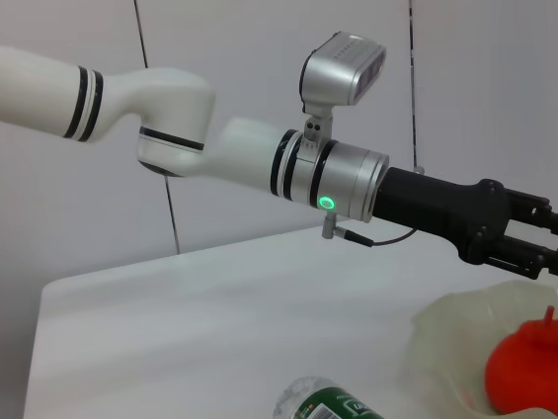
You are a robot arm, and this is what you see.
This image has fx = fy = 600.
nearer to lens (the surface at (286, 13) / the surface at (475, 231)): The surface at (475, 231).
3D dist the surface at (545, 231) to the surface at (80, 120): 0.561 m.
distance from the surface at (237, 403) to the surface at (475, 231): 0.251 m.
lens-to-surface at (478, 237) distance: 0.447 m.
